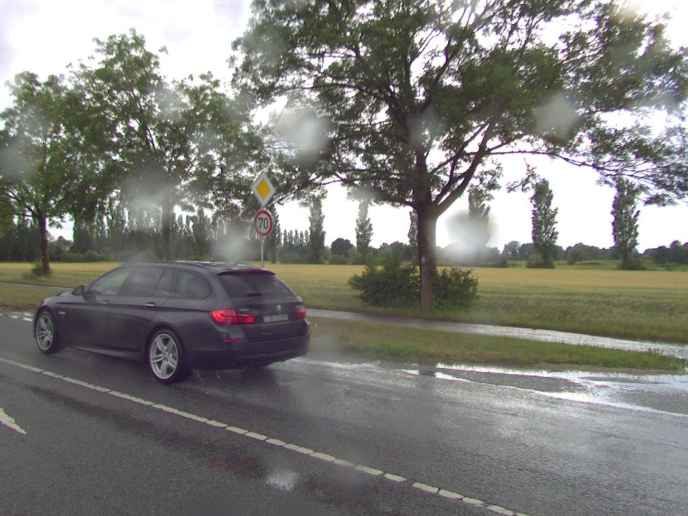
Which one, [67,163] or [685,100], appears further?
[67,163]

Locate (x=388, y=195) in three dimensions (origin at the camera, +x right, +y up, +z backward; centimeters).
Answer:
(137, 193, -1698)

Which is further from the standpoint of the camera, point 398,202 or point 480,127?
point 398,202

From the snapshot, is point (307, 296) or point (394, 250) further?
point (394, 250)

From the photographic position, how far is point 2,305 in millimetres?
16910

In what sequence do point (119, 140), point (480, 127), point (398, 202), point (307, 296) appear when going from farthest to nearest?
point (119, 140), point (398, 202), point (480, 127), point (307, 296)

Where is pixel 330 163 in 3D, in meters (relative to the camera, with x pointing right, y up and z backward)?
(-0.55, 3.44, -19.82)

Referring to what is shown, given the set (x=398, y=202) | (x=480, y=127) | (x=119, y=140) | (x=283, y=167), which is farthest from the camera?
(x=119, y=140)

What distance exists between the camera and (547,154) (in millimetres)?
17147

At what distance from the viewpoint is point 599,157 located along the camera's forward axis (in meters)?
16.7

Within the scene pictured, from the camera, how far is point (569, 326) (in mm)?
13792

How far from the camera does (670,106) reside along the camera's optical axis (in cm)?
1186

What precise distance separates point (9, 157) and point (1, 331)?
21.8m

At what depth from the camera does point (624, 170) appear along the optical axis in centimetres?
1561

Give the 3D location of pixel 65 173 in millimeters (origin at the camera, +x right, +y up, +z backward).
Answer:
(-14180, 4169, -25239)

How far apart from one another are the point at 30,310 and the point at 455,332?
40.9 feet

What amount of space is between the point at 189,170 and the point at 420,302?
12.6 metres

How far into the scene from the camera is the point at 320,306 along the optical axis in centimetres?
518

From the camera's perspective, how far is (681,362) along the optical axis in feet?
30.2

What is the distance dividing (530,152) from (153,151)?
14.4 metres

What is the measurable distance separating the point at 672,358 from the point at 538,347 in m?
1.95

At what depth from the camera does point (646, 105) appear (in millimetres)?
12338

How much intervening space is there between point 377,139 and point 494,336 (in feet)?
24.5
